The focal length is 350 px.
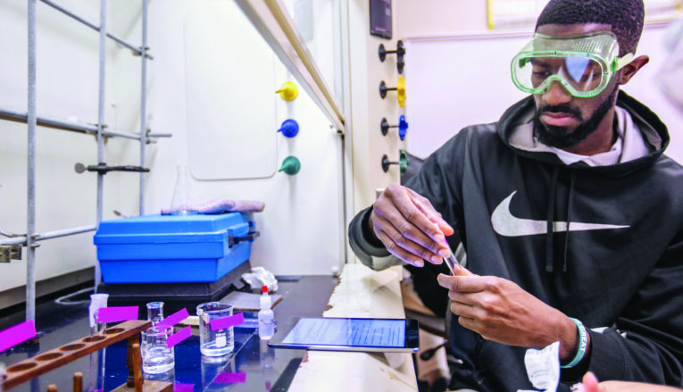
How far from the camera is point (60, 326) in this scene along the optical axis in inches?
35.7

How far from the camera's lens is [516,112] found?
3.80ft

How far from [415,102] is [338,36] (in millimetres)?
517

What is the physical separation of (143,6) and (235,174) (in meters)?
0.73

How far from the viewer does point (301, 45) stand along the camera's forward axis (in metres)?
0.67

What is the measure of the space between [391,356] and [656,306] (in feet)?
2.31

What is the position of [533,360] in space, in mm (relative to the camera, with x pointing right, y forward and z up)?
(223, 404, -191)

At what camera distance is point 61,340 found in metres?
0.81

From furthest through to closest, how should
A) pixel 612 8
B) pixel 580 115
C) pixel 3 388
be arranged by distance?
pixel 580 115 > pixel 612 8 > pixel 3 388

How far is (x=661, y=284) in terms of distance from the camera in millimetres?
890

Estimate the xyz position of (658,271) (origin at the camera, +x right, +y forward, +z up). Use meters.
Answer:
(0.83, 0.91, -0.20)

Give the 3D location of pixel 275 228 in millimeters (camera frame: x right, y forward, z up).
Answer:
(-283, 1488, -138)

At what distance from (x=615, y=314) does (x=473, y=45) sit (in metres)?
1.01

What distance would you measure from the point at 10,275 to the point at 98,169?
0.39 meters

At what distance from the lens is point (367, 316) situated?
3.05ft

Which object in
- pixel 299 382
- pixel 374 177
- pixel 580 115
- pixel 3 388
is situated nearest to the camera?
pixel 3 388

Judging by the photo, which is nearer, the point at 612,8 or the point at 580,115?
the point at 612,8

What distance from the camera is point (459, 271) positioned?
0.76 metres

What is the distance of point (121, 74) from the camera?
152 centimetres

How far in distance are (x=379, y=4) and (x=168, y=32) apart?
36.2 inches

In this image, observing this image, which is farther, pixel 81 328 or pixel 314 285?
pixel 314 285

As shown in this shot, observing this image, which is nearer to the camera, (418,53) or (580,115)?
(580,115)

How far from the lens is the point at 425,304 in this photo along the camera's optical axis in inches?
60.8
